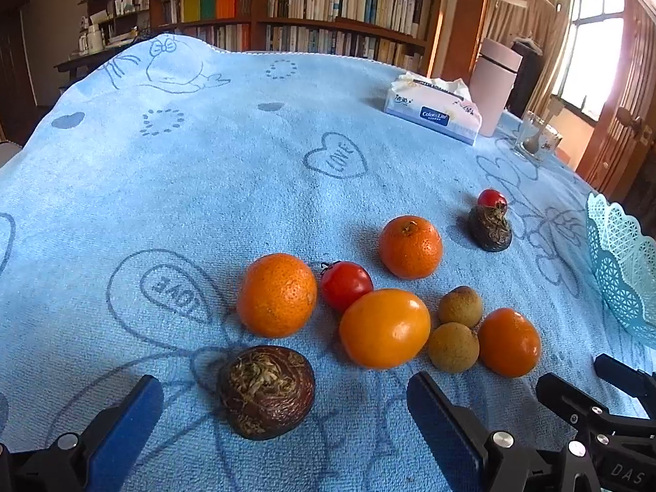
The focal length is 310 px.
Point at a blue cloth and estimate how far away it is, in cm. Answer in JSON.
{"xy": [93, 268], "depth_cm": 15.9}
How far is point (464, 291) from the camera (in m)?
0.147
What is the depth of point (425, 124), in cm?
31.5
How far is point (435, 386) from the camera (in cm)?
9.2
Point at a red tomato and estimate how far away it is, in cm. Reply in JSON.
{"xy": [343, 281], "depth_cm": 14.5}
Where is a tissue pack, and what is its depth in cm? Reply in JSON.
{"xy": [437, 104], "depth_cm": 29.2}
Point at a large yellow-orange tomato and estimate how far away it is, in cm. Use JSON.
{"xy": [385, 328], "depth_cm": 11.9}
